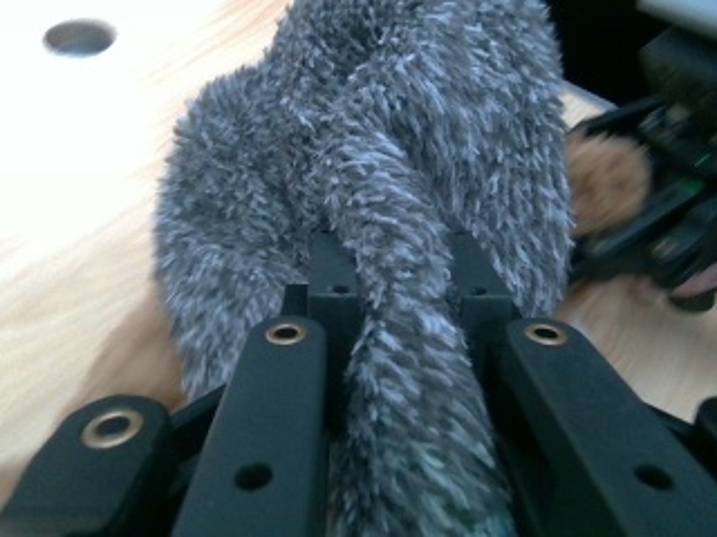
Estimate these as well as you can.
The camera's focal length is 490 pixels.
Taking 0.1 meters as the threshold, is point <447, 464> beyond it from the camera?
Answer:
No.
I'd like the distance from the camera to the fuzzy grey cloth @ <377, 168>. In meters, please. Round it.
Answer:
0.10 meters.
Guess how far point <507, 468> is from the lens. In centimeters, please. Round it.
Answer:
7 centimeters.
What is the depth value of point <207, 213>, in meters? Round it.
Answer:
0.14 meters.
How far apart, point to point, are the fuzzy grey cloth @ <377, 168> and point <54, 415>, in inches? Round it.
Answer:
8 inches.
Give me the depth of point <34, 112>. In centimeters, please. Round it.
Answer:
31 centimeters.
